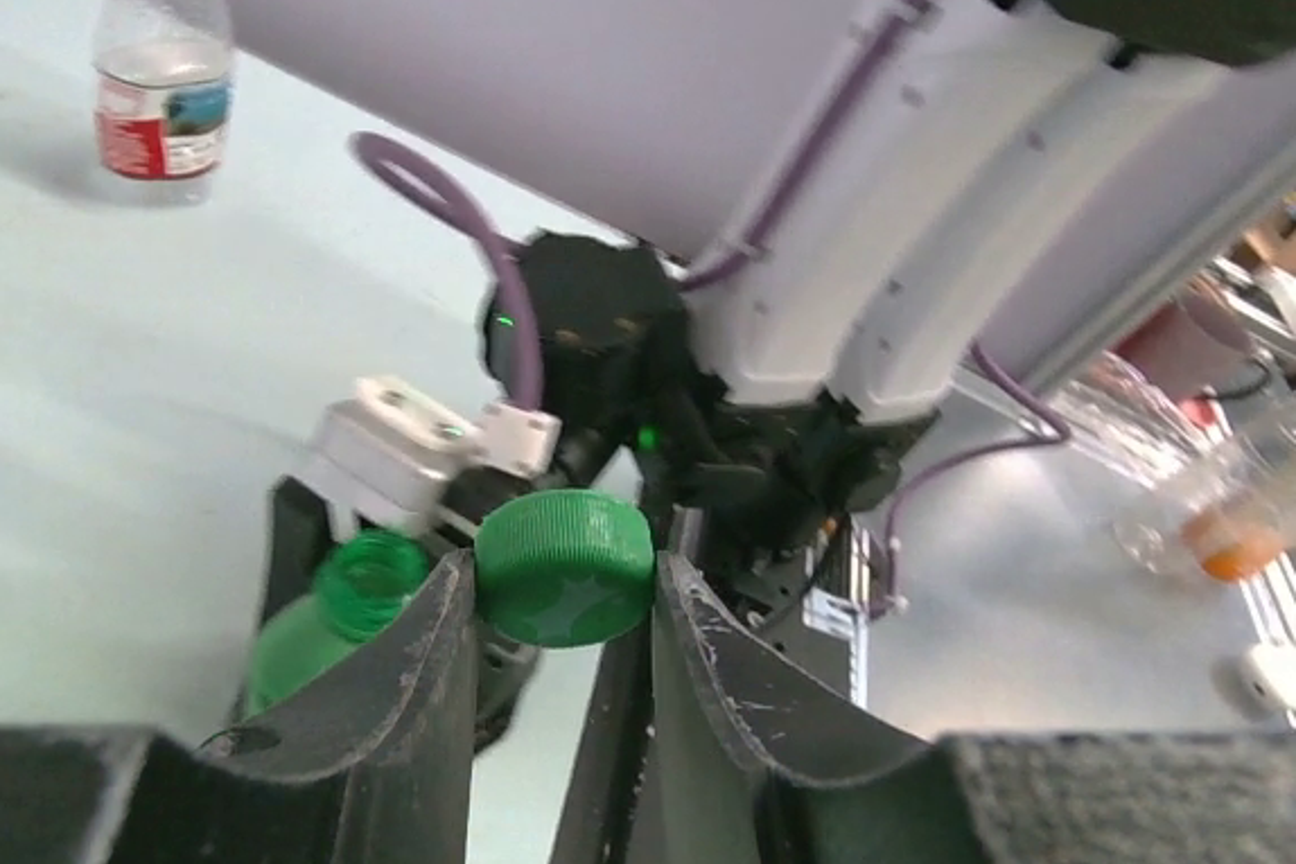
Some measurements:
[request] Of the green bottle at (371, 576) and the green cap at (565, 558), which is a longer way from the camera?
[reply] the green bottle
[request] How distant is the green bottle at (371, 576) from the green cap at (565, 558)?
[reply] ~5.5 in
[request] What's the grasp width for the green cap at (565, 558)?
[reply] ~1.1 in
